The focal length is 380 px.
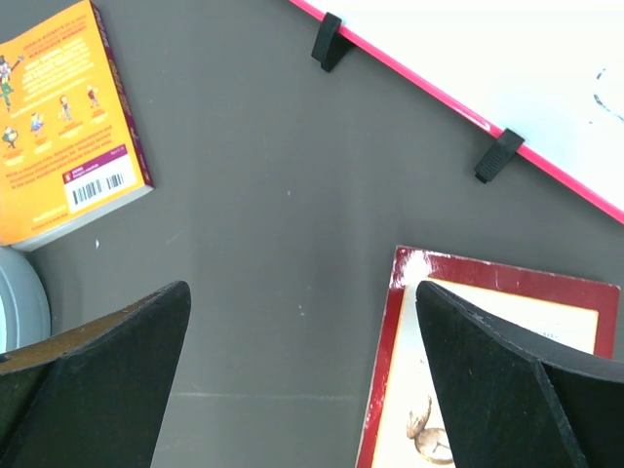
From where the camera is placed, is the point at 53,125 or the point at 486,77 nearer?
the point at 486,77

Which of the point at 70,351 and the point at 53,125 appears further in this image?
the point at 53,125

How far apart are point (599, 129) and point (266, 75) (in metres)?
0.226

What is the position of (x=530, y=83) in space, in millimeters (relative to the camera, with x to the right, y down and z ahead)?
(126, -89, 218)

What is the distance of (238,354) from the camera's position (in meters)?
0.272

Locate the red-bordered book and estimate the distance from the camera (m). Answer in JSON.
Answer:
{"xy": [409, 366], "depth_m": 0.231}

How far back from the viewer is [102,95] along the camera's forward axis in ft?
1.044

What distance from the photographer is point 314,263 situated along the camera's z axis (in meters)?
0.270

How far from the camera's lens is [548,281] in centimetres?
22.4

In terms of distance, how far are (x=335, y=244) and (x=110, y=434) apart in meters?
0.195

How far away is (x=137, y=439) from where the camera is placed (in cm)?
10.3

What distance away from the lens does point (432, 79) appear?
0.249m

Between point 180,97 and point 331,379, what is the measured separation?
251mm

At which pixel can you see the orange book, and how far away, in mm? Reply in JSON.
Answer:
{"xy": [58, 127], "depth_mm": 320}

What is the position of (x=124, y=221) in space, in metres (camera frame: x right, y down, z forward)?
(-0.153, -0.013, 0.310)

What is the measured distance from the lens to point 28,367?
0.068 meters

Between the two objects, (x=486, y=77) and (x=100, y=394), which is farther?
(x=486, y=77)

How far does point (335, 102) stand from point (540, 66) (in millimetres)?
133

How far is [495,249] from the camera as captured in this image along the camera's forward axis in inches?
9.67
